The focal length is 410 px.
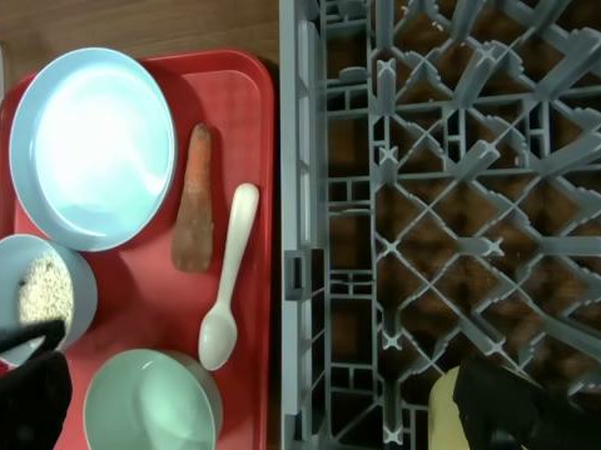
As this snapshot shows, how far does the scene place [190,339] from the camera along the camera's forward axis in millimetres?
353

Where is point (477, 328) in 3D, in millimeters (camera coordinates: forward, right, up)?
(250, 104, -61)

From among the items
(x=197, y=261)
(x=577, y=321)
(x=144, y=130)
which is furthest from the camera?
(x=144, y=130)

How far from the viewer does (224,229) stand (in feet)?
1.147

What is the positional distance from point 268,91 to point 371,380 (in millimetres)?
242

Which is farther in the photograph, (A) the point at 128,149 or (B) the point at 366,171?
(A) the point at 128,149

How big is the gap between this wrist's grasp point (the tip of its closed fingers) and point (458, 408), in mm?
47

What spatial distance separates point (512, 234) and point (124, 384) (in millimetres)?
334

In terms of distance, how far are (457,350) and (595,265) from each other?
0.104 meters

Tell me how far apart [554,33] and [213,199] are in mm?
279

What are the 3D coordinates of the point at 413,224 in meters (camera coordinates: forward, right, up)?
(0.299, 0.080, 0.000)

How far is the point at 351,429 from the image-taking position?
0.310m

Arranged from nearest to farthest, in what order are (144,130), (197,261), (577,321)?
1. (577,321)
2. (197,261)
3. (144,130)

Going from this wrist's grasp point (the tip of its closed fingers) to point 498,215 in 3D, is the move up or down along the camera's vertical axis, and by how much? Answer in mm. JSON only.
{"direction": "up", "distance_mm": 41}

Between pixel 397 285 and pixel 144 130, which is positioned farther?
pixel 144 130

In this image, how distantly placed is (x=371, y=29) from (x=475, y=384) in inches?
11.64

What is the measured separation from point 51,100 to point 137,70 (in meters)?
0.104

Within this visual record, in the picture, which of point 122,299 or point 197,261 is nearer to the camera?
point 197,261

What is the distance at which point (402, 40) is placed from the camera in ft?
1.063

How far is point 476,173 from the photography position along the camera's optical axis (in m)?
0.276

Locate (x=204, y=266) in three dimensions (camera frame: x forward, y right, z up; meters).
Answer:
(0.333, -0.080, -0.035)

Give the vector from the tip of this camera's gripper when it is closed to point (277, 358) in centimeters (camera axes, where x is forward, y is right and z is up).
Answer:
(24.0, -1.1, -7.5)

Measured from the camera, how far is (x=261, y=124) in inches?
13.69

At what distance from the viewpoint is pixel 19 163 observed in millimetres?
381

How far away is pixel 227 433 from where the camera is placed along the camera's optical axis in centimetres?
34.2

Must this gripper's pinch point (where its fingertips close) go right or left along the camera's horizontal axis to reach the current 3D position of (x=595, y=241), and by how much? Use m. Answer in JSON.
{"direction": "right", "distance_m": 0.163}

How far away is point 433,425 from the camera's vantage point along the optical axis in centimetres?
25.8
